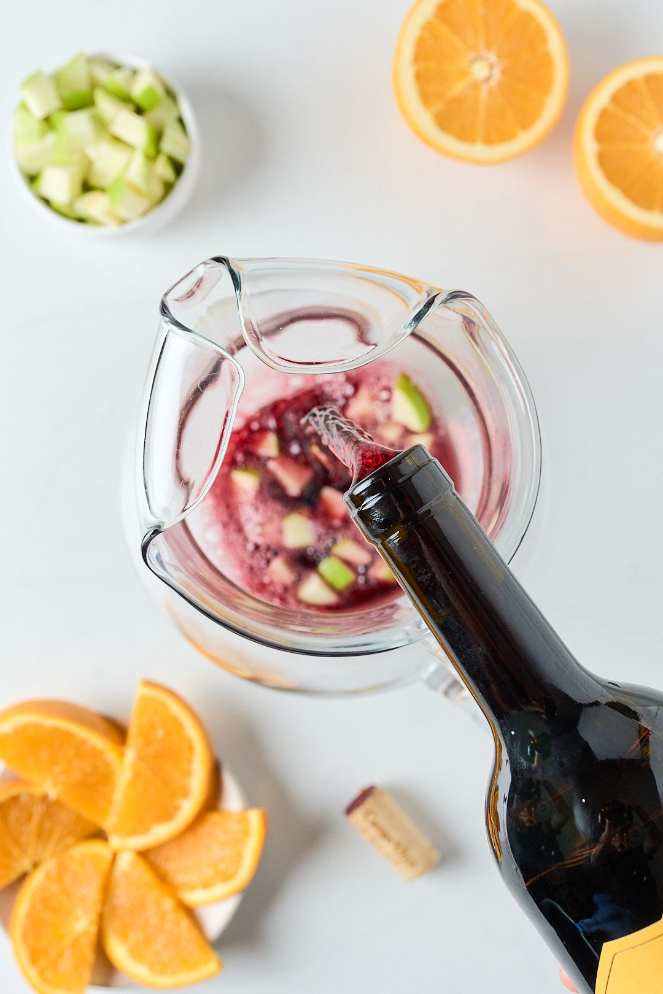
1. Please tell me how long the wine cork is.
1.8 in
2. i wonder if the white ceramic bowl at [164, 205] is wider than 6.3 in
No
3. Is the breadth of the glass pitcher smaller than 9.9 in?
Yes
4. Hey, how wide's the wine cork?
0.8 in
5. Depth reading at the wine cork?
21.6 in
